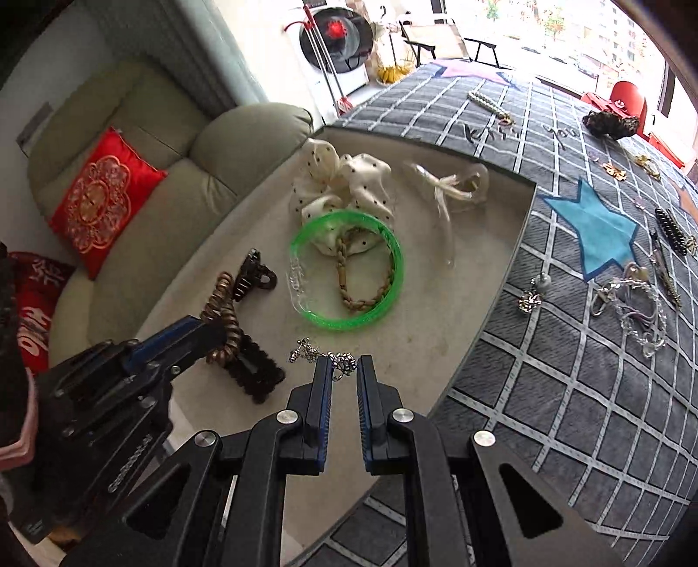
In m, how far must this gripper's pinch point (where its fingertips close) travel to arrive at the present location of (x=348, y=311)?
0.050

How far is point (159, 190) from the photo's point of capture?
566 millimetres

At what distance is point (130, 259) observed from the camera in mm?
477

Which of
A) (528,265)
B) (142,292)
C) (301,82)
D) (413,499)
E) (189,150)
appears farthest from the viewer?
(301,82)

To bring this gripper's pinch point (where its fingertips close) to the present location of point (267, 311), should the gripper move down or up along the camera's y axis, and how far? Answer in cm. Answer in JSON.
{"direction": "up", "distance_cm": 2.7}

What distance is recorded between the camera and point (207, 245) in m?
0.208

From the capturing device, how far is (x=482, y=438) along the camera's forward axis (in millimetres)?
62

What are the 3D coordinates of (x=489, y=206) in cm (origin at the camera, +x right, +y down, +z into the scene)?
(11.3, -7.0, 17.4)

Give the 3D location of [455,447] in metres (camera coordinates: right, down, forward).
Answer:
(0.033, 0.044, 0.065)

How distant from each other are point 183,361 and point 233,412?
0.058 m

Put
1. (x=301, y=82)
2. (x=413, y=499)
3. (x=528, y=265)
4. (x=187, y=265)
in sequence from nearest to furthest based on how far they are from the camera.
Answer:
(x=413, y=499), (x=528, y=265), (x=187, y=265), (x=301, y=82)

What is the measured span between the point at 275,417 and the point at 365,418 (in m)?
0.028

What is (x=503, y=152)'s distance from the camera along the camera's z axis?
208 mm

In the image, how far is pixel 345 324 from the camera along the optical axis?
15.6 cm

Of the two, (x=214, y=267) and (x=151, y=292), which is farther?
(x=151, y=292)

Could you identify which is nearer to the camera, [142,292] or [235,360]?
[235,360]

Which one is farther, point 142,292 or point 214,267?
point 142,292

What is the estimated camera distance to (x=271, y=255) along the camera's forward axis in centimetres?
21.1

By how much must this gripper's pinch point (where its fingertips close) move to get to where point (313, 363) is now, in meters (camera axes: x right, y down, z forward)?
(-0.019, 0.004, 0.034)

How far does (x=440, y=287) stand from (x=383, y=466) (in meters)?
0.124

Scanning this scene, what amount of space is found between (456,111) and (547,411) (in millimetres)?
335

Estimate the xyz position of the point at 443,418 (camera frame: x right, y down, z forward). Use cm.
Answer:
(5.7, 6.7, 13.2)

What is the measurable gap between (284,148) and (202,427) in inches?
19.27

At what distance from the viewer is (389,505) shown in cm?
11.7

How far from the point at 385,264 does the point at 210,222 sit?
0.417m

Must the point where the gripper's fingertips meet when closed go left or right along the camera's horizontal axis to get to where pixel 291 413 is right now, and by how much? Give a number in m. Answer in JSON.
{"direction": "left", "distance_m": 0.017}

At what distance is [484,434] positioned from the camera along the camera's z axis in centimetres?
6.3
